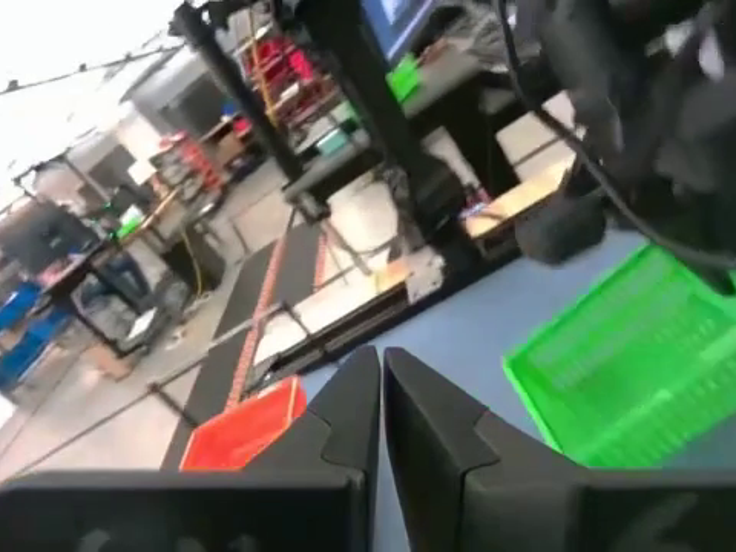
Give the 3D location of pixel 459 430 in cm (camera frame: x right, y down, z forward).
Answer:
(1.2, 2.1, 6.9)

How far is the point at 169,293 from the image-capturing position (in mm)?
4208

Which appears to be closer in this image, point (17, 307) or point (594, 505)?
point (594, 505)

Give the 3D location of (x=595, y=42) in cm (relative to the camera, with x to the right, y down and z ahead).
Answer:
(12.5, -12.9, 28.2)

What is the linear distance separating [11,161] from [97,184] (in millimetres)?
690

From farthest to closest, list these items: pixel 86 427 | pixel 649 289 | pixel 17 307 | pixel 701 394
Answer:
pixel 17 307 → pixel 86 427 → pixel 649 289 → pixel 701 394

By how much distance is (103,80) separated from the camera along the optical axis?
4.280m

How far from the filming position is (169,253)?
159.30 inches

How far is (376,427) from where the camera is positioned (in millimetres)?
70

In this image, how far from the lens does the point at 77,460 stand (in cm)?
307.8

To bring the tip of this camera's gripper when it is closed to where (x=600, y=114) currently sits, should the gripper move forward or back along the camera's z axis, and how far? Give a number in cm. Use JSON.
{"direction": "forward", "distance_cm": 18.7}

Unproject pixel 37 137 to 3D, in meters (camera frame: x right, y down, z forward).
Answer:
(-2.900, -1.218, 4.149)

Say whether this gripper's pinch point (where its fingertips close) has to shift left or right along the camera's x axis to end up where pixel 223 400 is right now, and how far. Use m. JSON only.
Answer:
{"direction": "left", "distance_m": 0.772}

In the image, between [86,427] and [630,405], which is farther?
[86,427]

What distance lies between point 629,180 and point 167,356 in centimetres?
369.8

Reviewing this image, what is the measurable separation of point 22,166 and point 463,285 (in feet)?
15.547

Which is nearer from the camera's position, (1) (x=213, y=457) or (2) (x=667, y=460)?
(2) (x=667, y=460)

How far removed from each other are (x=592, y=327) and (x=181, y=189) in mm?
4691

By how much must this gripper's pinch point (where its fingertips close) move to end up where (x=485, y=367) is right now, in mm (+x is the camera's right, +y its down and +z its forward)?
(117, 74, 410)

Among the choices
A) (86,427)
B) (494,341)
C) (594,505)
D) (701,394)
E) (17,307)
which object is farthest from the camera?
(17,307)

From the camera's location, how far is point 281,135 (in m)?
1.014

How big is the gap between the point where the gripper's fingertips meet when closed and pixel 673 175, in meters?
0.254

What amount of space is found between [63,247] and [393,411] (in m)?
4.143

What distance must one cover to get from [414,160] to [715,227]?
318mm

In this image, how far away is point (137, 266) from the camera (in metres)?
4.212

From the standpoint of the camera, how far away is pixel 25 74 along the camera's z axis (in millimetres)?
3523

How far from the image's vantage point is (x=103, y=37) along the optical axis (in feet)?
12.947
